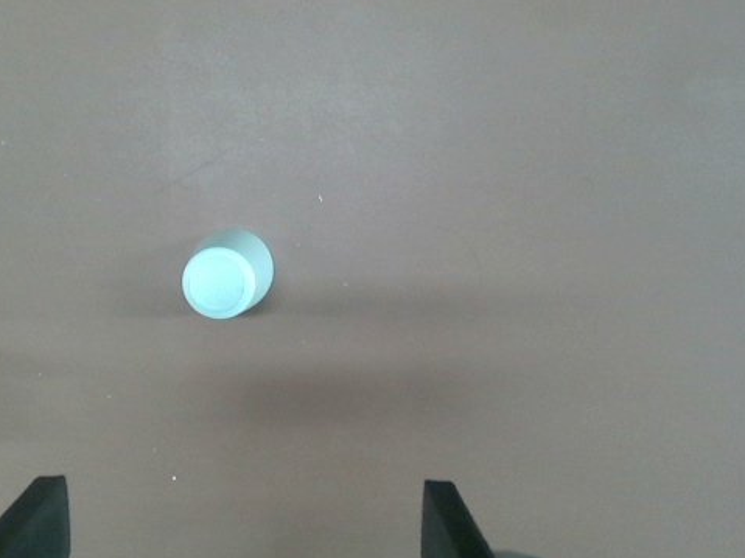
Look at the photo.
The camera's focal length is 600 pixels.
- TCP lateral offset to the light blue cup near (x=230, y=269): Left by 32 mm
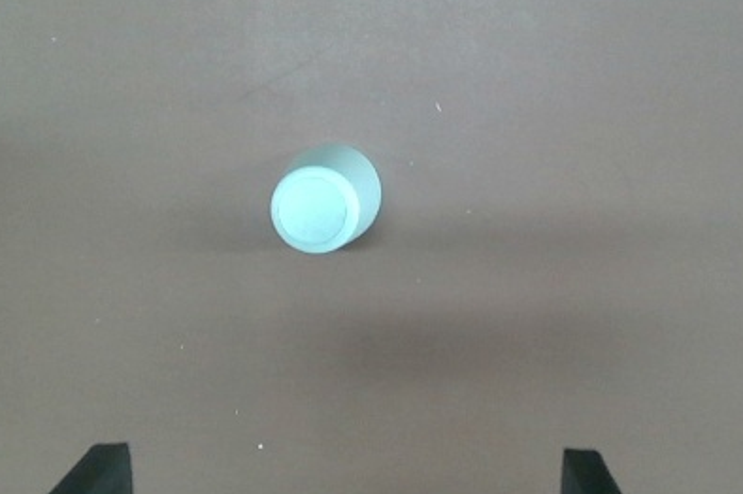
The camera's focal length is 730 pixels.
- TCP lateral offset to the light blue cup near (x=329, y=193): Left by 32 mm
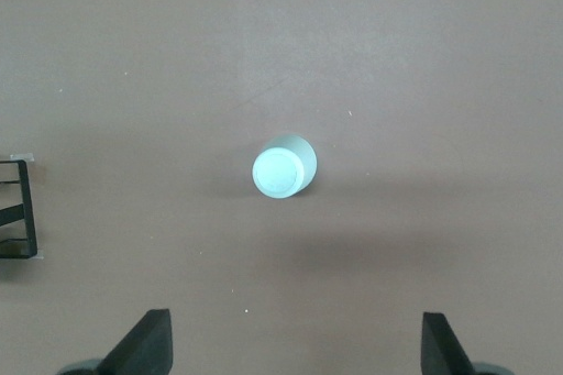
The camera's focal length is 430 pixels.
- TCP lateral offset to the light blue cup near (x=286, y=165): Left by 32 mm
